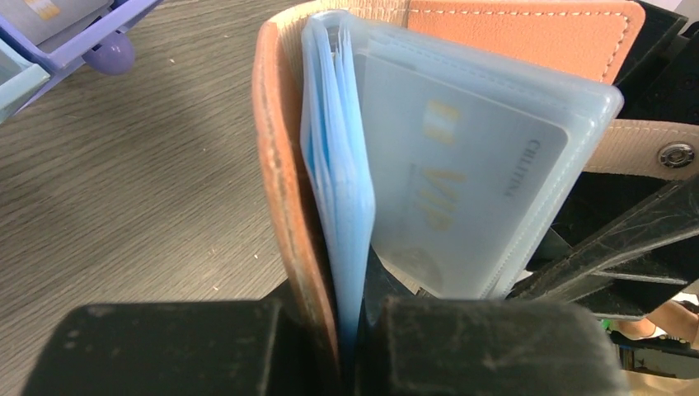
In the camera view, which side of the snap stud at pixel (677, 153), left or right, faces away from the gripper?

Right.

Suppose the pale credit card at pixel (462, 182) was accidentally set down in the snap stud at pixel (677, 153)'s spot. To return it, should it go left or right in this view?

Left.

